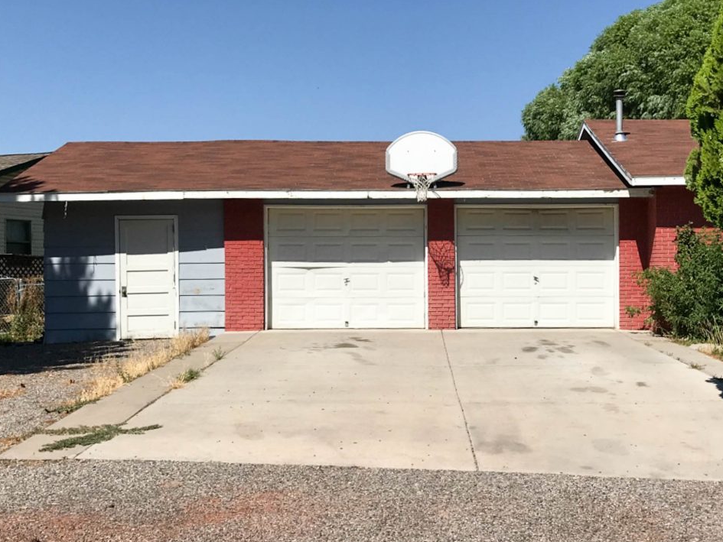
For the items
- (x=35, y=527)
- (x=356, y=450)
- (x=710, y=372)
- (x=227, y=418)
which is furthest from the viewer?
(x=710, y=372)

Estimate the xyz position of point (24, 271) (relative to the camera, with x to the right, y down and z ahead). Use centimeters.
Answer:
(-955, 2, 2001)

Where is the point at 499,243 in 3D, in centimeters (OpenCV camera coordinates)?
(260, -52, 1326)

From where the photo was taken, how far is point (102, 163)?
1467 cm

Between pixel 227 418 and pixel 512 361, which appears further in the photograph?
pixel 512 361

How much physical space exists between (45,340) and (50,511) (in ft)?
32.3

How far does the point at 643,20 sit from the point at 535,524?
30026mm

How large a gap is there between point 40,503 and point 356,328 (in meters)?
9.00

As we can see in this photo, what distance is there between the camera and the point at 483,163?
1449cm

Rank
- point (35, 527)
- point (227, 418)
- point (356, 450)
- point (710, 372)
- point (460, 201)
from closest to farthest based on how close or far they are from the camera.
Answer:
point (35, 527)
point (356, 450)
point (227, 418)
point (710, 372)
point (460, 201)

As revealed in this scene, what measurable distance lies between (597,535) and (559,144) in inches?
519

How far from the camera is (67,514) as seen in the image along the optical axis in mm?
4301

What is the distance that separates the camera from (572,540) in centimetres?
397

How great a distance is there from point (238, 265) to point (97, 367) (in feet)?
12.5

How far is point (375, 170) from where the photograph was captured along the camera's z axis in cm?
1401

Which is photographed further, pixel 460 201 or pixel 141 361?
pixel 460 201

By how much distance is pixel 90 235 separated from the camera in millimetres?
13214

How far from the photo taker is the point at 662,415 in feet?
22.1

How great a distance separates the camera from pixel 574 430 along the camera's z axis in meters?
6.26

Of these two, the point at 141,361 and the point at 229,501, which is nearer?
the point at 229,501

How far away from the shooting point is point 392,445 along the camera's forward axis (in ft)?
19.2

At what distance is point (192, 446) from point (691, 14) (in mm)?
28914

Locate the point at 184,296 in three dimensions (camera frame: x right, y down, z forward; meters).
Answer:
(-3.32, 0.49, 13.19)
